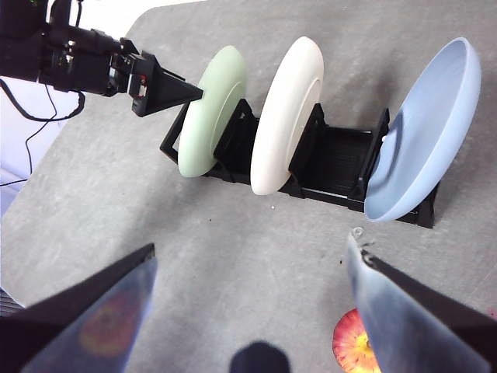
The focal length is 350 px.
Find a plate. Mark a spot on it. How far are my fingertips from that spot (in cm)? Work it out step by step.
Where the fingertips would meet: at (254, 253), depth ≈ 13.4 cm
Plate: at (293, 93), depth ≈ 35.5 cm
Ahead = object depth - fingertip depth = 35.5 - 13.4 = 22.1 cm
Right of the fingertips ≈ 4.0 cm
Down from the fingertips ≈ -11.9 cm
Total distance = √(ahead² + right² + down²) = √(22.1² + 4.0² + (-11.9)²) = 25.4 cm
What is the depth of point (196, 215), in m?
0.569
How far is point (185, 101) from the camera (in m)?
0.409
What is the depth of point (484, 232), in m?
0.383
